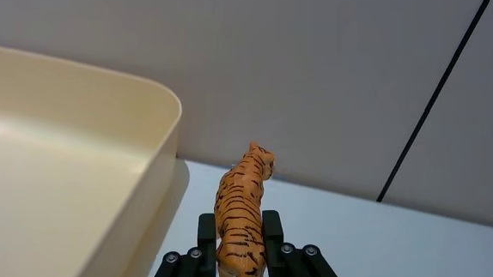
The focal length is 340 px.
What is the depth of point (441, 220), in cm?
32.0
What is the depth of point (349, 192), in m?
0.345
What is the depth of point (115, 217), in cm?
17.2
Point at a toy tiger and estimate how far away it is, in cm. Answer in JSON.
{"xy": [240, 254], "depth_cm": 15.0}
